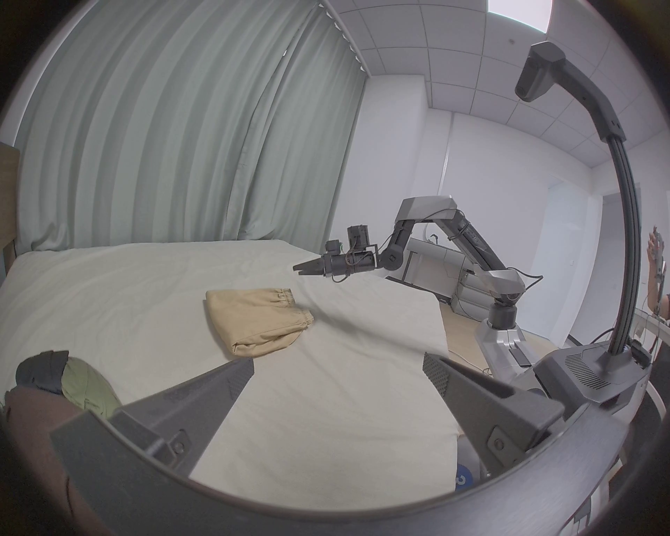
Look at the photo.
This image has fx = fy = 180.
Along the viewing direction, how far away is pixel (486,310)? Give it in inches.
74.2 in
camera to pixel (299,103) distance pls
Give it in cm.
121.6 cm
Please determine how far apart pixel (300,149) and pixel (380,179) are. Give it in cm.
102.1 cm
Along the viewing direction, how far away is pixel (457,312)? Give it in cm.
211.3 cm
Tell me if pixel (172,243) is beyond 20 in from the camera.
yes
